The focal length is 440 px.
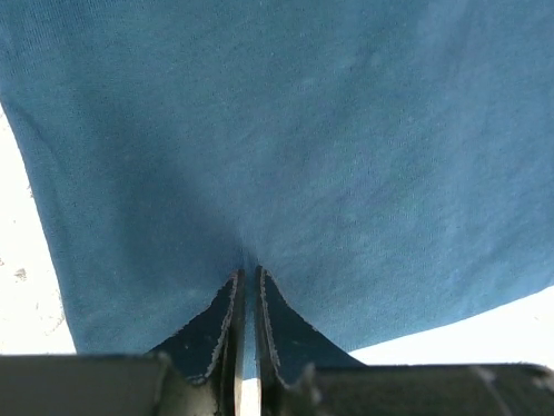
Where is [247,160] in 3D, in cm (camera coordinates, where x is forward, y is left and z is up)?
(14.5, 1.0, 1.6)

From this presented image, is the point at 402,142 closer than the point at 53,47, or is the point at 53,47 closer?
the point at 53,47

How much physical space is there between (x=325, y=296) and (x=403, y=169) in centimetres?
5.5

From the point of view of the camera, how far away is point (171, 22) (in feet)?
0.424

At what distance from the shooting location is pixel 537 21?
160 mm

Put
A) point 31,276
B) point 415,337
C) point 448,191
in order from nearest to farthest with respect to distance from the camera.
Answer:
1. point 31,276
2. point 448,191
3. point 415,337

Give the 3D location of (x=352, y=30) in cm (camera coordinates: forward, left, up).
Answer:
(14.2, -2.4, 5.7)

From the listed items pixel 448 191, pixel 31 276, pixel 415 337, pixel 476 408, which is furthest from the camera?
pixel 415 337

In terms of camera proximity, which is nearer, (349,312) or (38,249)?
(38,249)

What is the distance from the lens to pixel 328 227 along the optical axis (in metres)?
0.159

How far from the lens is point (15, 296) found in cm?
14.1

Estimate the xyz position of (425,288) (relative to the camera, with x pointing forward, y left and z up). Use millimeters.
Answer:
(177, -59, -32)

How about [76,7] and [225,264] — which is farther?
[225,264]

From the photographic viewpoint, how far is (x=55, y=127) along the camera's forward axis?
5.03 inches

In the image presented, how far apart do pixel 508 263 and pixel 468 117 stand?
0.218 feet

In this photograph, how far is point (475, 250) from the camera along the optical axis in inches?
7.02

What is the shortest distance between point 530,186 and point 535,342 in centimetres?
9.6

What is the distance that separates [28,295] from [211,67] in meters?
0.098

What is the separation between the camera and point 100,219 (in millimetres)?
138

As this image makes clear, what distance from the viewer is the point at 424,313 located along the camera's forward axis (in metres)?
0.181

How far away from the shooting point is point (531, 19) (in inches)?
6.28

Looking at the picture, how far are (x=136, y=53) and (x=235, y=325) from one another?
0.282 ft

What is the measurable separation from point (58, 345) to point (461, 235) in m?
0.157
